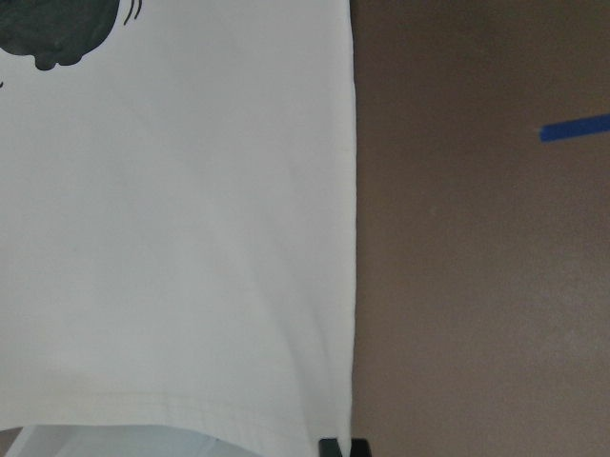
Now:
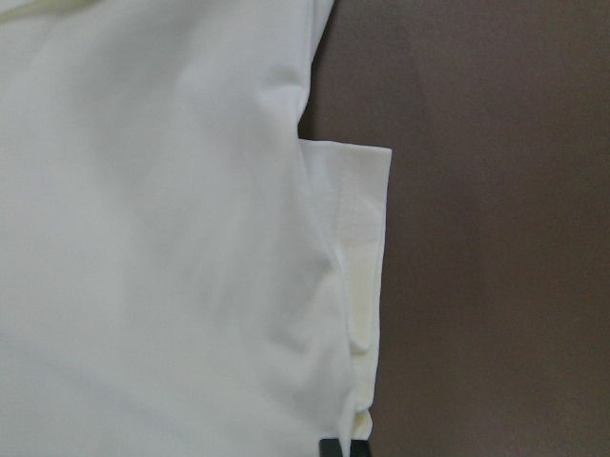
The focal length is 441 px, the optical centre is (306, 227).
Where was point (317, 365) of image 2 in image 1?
out of view
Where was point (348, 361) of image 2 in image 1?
out of view
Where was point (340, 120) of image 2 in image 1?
out of view
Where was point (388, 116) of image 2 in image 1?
out of view
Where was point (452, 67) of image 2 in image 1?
out of view
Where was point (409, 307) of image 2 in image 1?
out of view
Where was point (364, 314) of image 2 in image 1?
out of view
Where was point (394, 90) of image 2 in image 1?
out of view
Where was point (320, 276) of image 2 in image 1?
out of view
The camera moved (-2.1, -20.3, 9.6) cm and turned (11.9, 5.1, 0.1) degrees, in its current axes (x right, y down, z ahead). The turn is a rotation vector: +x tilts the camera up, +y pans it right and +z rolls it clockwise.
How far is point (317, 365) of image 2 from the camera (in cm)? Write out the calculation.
Match in image 1: out of view, so can't triangulate
Depth by eye ~ 18.9 cm
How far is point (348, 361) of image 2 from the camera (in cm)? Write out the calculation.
Match in image 1: out of view, so can't triangulate
Depth by eye ~ 18.8 cm
